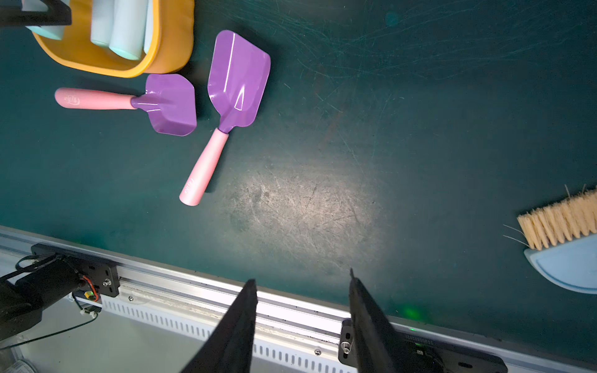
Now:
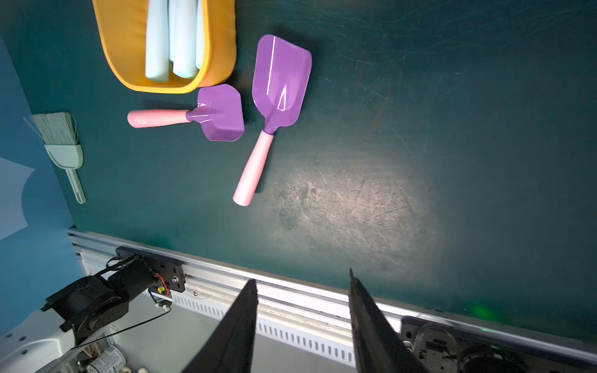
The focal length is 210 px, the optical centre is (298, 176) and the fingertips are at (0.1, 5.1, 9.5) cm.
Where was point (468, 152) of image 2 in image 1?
[407, 169]
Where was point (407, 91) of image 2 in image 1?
[359, 108]
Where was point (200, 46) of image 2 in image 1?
[149, 28]
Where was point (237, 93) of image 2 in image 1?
[190, 85]
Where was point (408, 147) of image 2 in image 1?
[357, 160]
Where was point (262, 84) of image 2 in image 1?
[219, 80]
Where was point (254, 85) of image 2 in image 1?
[210, 80]
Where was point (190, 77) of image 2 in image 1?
[135, 60]
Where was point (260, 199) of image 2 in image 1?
[211, 200]
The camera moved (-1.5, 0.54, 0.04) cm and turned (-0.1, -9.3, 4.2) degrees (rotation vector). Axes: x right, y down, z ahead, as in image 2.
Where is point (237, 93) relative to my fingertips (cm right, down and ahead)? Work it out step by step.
In image 1: (190, 85)
Lens distortion: small, but non-square pixels can throw off triangulation
Depth ≈ 26.3 cm
Right of the camera ≈ -7.7 cm
Down from the camera ≈ -9.7 cm
Offset = (right, down, depth) - fingertips = (-7.7, -9.7, 26.3) - (0.1, 5.1, 9.5) = (-7.8, -14.8, 16.8) cm
Is that point where the fingertips would close? no
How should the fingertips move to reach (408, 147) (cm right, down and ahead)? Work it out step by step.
In image 1: (357, 160)
Lens distortion: small
Corrected for the turn = (357, 160) rotated by (0.1, 9.3, -4.2) degrees = (394, 153)
Disparity in x = 394 - 408 = -14 px
Pixels from centre = 394 - 298 = 96 px
Depth = (focal length * move right - pixels from centre * move ahead) / disparity = (210 * (-1.5) - 96 * 0.04) / (-14) = (-315 - 3.84) / (-14) = -318.84 / (-14) = 22.8 cm
Right of the camera ≈ 11.9 cm
Down from the camera ≈ -2.9 cm
Offset = (right, down, depth) - fingertips = (11.9, -2.9, 22.8) - (0.1, 5.1, 9.5) = (11.8, -8.0, 13.3) cm
Is that point where the fingertips would close? no
